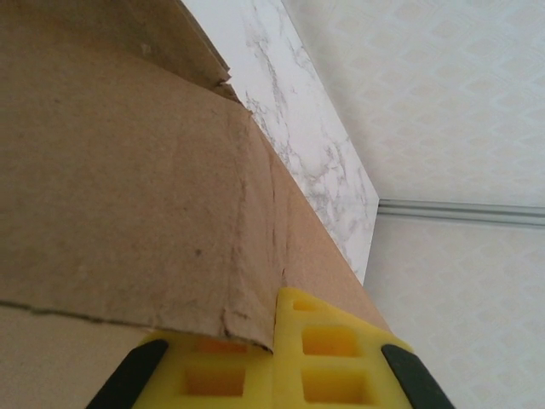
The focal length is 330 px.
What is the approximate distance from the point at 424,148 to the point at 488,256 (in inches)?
11.38

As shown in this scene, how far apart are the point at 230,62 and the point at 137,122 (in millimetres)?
254

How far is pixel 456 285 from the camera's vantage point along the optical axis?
2.247 ft

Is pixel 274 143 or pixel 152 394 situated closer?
pixel 152 394

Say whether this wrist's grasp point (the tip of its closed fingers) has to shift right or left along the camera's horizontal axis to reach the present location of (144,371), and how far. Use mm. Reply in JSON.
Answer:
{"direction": "left", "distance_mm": 22}

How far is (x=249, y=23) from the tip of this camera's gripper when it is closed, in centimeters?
31.0

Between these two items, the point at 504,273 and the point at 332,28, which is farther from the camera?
the point at 504,273

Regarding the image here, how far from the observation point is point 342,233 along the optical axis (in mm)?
583

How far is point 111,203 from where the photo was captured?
6.2 cm

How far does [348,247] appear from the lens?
61.4cm

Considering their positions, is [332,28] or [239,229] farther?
[332,28]

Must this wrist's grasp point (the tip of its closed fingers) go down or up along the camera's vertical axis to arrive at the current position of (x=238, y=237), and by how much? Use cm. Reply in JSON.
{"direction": "up", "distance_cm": 2.2}

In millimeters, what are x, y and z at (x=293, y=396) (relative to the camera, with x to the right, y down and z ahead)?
(3, 29, 50)

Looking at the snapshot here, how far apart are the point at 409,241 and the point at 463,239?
111mm

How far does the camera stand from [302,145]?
43.4 centimetres

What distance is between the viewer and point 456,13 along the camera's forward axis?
350mm

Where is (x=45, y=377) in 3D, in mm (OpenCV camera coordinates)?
(-122, 94, 179)

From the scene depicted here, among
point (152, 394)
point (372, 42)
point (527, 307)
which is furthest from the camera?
point (527, 307)

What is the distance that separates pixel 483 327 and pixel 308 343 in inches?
28.42

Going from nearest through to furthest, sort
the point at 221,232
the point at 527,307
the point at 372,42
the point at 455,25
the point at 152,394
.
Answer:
the point at 152,394
the point at 221,232
the point at 455,25
the point at 372,42
the point at 527,307

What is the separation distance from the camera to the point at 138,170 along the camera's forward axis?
2.71 inches

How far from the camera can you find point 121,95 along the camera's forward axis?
0.08 meters

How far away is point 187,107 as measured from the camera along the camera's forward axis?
0.09 m

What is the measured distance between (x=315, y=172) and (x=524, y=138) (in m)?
0.32

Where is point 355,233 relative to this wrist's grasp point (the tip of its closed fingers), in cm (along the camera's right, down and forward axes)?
(16.1, 3.0, 54.8)

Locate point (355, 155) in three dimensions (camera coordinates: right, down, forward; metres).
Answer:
(0.155, -0.087, 0.614)

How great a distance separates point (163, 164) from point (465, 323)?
2.448ft
